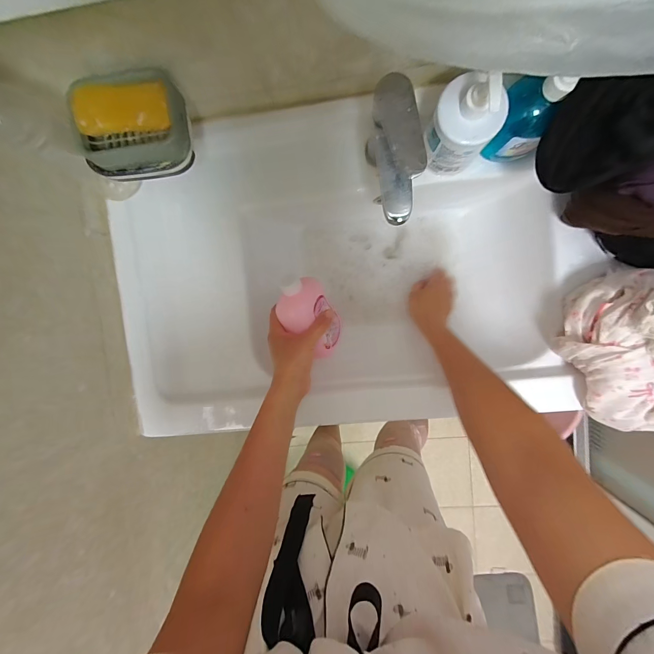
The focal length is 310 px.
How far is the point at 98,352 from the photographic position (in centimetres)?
45.8

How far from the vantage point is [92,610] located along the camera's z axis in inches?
15.89

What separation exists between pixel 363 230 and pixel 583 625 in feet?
1.79

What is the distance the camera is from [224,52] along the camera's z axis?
0.36 metres

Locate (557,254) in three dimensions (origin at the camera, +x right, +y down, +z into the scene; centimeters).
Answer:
(34.9, -10.9, 47.1)

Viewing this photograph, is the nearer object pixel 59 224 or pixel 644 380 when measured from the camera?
pixel 644 380

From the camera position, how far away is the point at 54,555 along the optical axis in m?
0.36

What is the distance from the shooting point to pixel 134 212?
0.51m

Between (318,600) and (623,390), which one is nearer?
(318,600)

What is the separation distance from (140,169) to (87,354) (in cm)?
26.3

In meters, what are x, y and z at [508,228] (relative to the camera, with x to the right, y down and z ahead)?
(0.302, -0.164, 0.519)

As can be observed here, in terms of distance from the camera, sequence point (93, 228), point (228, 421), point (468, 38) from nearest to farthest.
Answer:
point (468, 38), point (93, 228), point (228, 421)

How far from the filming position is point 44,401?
37.4 centimetres

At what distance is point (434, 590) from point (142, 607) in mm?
447

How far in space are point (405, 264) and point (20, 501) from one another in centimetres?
62.8

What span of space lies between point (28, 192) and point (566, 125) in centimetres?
62.8

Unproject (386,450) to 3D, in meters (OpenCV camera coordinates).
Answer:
(0.133, 0.278, 0.700)

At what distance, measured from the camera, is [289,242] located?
0.57m

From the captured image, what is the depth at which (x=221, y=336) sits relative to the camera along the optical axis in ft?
2.01

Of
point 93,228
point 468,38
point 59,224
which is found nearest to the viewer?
point 468,38

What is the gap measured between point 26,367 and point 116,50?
0.37 m

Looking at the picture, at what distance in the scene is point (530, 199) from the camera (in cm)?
48.2

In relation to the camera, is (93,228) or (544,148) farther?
(93,228)
